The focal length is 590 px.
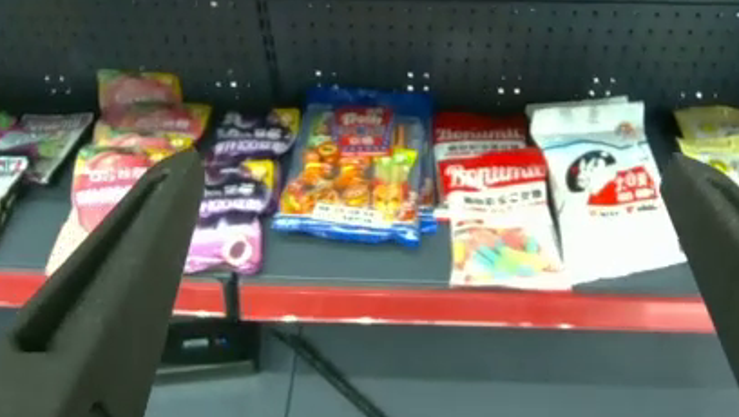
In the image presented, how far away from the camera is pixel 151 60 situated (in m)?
0.774

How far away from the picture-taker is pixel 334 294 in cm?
61.7

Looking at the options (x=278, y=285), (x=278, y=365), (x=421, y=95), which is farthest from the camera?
(x=278, y=365)

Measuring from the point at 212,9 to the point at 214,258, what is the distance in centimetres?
30.3

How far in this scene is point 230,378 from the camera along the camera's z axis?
958 millimetres

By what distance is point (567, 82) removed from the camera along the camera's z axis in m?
0.757

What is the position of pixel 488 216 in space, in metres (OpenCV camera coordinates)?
(0.126, 0.009, 0.637)

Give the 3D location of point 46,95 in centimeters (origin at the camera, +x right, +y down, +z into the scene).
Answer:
(-44.4, -15.5, 82.8)

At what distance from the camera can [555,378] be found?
0.945 m

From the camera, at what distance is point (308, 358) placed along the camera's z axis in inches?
38.07

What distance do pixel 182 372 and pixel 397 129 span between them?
0.527 meters

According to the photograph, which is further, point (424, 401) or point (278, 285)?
point (424, 401)

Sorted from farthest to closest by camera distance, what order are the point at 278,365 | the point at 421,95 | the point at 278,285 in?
the point at 278,365, the point at 421,95, the point at 278,285

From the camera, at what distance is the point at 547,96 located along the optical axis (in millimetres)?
776

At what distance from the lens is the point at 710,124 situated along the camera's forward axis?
0.746 meters

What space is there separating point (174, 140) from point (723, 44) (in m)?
0.679

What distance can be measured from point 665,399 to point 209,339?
727 millimetres

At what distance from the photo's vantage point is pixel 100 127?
31.12 inches

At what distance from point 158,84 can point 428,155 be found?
36.9 cm

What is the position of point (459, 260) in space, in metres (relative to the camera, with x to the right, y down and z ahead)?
(0.094, 0.055, 0.626)

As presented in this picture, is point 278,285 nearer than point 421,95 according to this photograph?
Yes

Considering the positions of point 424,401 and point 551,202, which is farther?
point 424,401

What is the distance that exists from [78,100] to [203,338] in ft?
1.325
